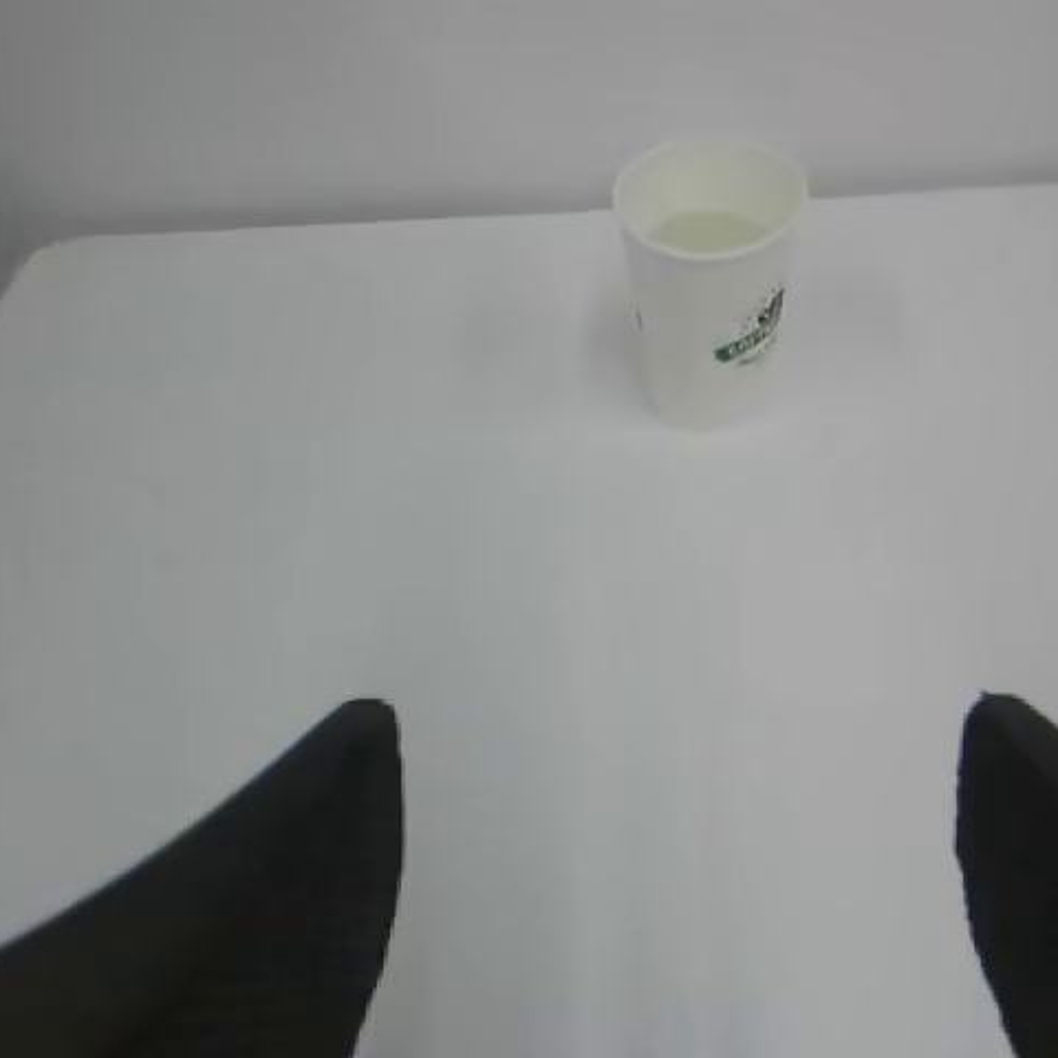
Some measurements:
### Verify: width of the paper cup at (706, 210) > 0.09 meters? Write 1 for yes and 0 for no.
0

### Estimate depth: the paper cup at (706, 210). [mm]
499 millimeters.

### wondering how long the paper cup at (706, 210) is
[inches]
5.0 inches.

